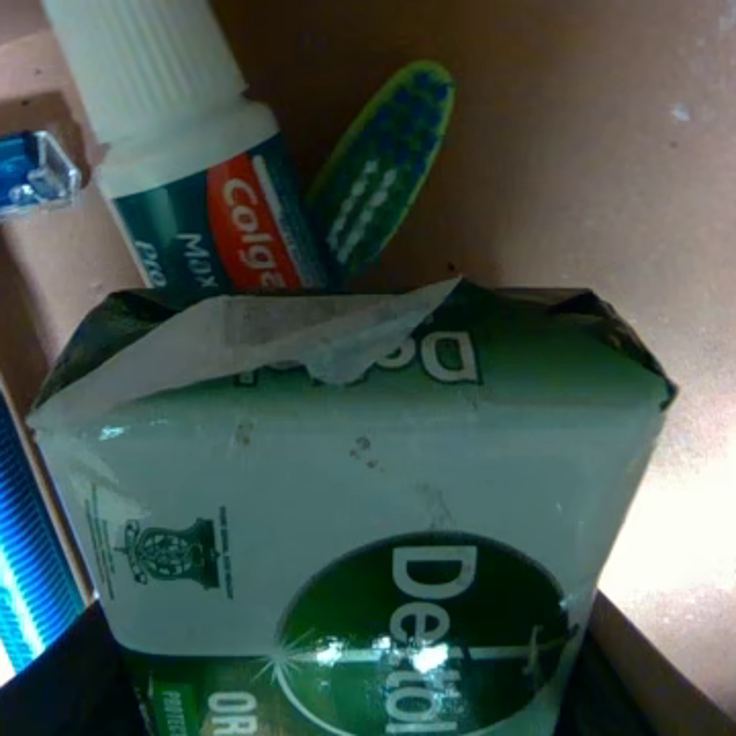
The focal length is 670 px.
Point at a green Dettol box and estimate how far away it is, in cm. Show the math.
Position in the image: (348, 463)
Opposite edges: (64, 509), (626, 509)
Span in the image = 626 - 64 = 562 px
Real span ≈ 5.0 cm
Distance from the camera = focal length × real span / span in the image = 670 × 5.0 / 562 = 6.0 cm
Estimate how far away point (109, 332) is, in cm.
6.5
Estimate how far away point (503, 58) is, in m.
0.089
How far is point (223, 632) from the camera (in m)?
0.063
